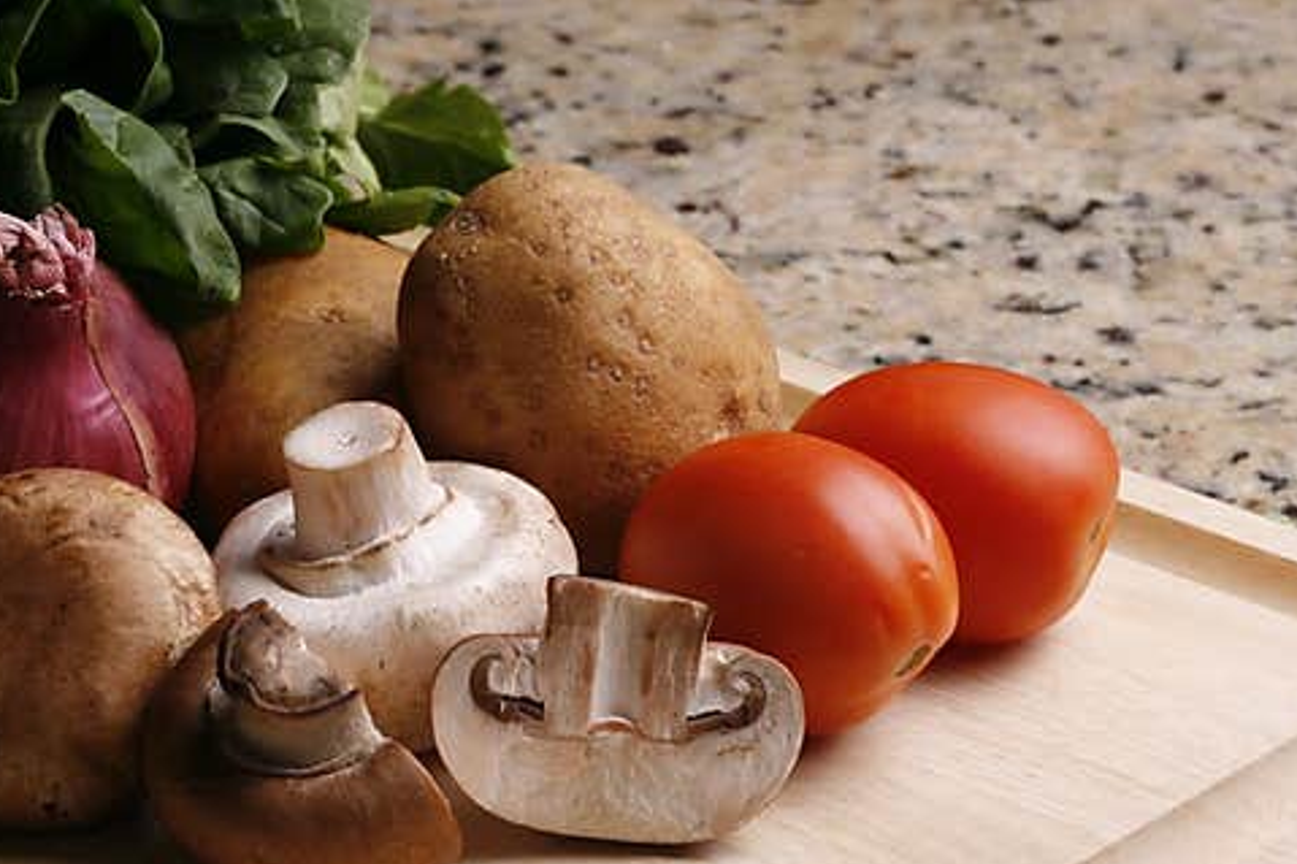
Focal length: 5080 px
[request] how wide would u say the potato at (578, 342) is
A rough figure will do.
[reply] about 7cm
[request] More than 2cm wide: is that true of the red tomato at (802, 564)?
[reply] yep
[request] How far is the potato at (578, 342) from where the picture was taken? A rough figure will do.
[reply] about 88cm
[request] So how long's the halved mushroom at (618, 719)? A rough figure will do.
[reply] about 6cm
